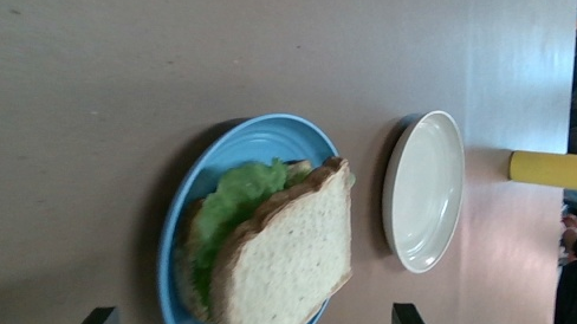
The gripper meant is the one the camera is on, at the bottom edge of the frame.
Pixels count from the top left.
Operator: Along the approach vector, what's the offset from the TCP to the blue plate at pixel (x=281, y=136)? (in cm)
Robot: 21.1 cm ahead.
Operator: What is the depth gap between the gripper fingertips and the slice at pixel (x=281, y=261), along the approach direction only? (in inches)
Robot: Something like 5.9 in.
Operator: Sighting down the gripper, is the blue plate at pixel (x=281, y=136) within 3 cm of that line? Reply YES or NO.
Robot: NO
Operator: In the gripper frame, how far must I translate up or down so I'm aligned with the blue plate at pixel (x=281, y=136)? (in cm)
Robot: Move the gripper 4.9 cm up.
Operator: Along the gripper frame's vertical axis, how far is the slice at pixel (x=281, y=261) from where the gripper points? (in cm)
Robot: Shift 3.3 cm down.
